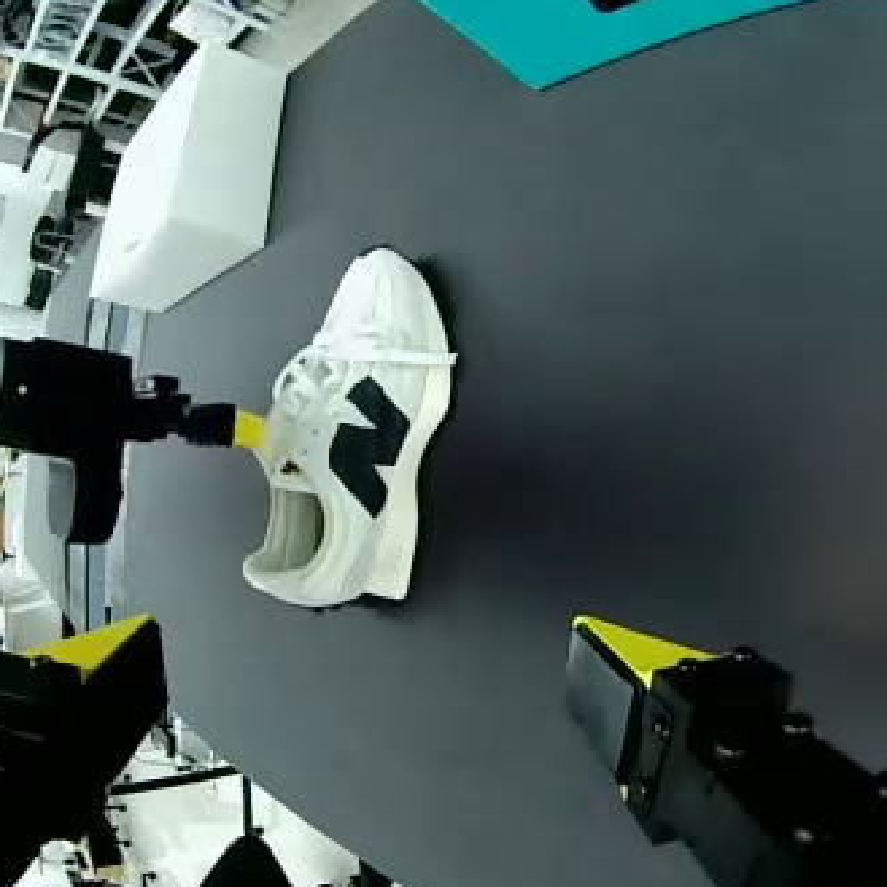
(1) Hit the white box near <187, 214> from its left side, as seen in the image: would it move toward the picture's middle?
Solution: Yes.
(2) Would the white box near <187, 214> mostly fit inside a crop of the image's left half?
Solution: Yes.
